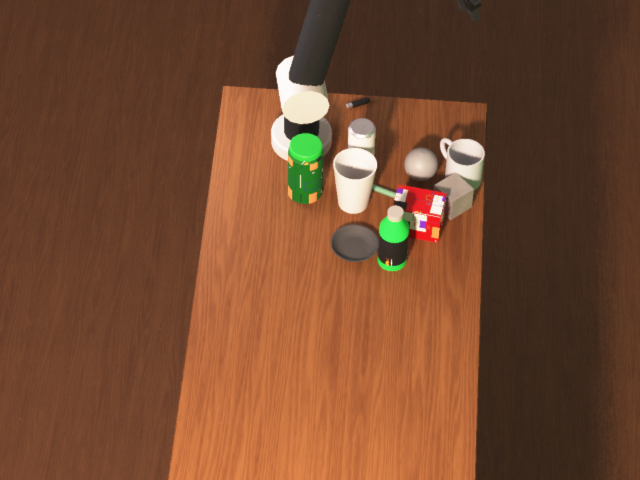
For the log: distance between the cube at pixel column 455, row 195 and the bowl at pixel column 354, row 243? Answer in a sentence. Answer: The distance from the cube at pixel column 455, row 195 to the bowl at pixel column 354, row 243 is 0.22 m.
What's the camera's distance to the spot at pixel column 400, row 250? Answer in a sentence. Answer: Seen from the camera, the spot at pixel column 400, row 250 lies at a depth of 4.09 m.
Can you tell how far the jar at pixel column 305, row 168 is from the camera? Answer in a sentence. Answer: The distance from the camera to the jar at pixel column 305, row 168 is 4.15 m.
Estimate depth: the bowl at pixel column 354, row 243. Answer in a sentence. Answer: Looking through the camera, the bowl at pixel column 354, row 243 is about 4.17 m away.
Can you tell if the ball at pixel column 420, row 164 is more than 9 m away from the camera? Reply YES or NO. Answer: NO
